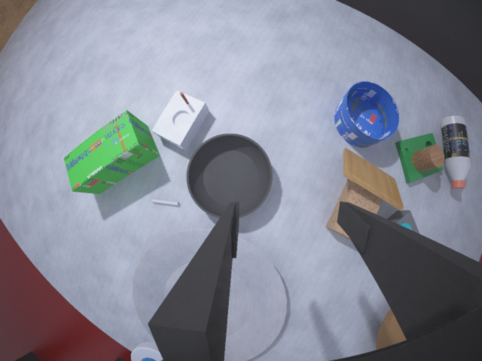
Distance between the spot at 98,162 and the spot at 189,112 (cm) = 15.1 centimetres
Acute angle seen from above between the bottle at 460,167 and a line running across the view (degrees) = 85°
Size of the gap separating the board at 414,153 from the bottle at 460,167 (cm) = 0.8 centimetres
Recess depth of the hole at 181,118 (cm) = 0.5 centimetres
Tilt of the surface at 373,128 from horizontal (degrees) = 0°
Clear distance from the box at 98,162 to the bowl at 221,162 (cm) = 6.2 centimetres
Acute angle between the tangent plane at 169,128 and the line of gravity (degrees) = 90°
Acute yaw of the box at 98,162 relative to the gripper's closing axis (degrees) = 28°
